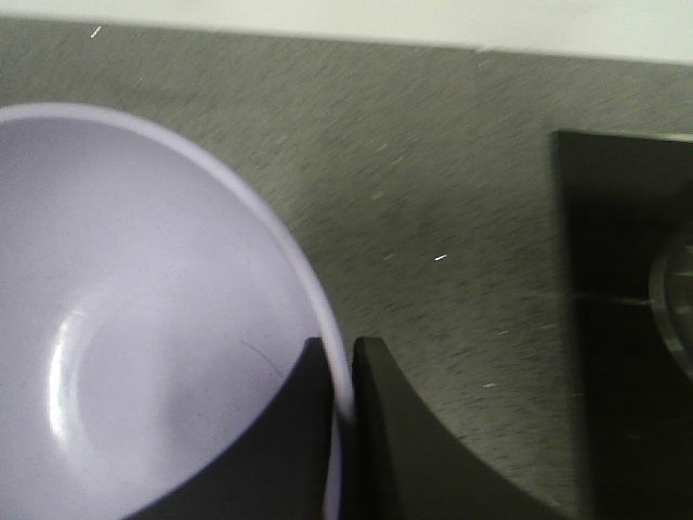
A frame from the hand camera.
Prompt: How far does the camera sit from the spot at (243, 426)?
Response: About 15.8 cm

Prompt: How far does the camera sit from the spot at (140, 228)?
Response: About 15.4 cm

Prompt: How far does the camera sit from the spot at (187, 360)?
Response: About 16.2 cm

